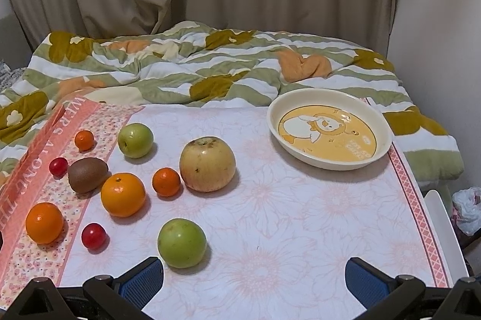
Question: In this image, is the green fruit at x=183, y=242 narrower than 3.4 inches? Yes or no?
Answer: yes

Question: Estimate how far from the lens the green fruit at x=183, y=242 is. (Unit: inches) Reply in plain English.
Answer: 11.0 inches from the camera.

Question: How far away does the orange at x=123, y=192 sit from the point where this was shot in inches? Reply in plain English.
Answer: Depth: 12.7 inches.

